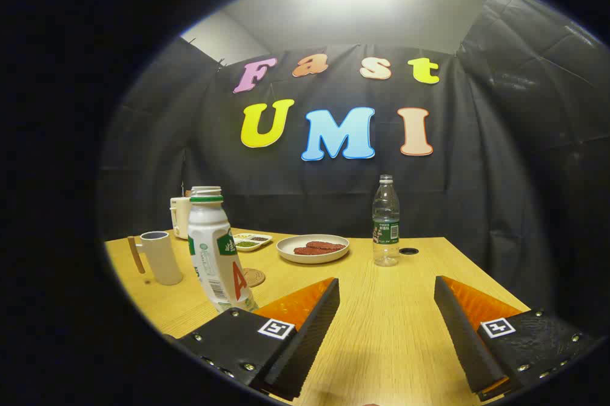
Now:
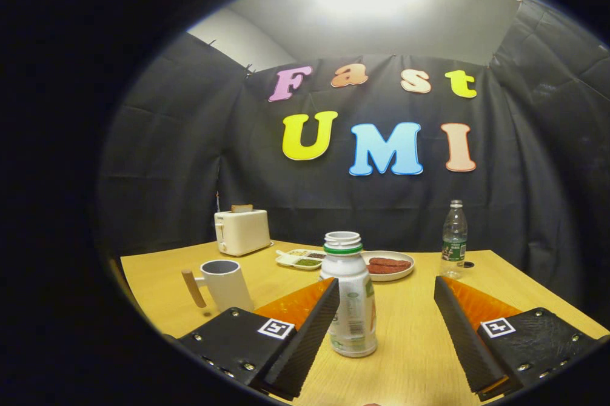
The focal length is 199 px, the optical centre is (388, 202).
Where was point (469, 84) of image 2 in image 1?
[432, 71]
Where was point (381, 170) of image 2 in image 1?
[332, 155]
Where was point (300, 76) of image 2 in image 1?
[265, 67]
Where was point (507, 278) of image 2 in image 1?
[451, 265]
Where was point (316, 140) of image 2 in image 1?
[271, 127]
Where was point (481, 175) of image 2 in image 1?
[438, 159]
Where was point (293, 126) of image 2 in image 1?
[252, 115]
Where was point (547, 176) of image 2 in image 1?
[512, 160]
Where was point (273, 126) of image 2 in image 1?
[235, 116]
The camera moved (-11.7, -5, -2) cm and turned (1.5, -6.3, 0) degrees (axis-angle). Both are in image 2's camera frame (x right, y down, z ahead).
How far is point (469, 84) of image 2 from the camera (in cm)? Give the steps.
Same point in image 1: (432, 71)
Lens distortion: too large to triangulate
Estimated depth ≈ 81.9 cm
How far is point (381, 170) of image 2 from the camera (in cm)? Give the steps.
Same point in image 1: (332, 155)
Lens distortion: too large to triangulate
Estimated depth ≈ 82.6 cm
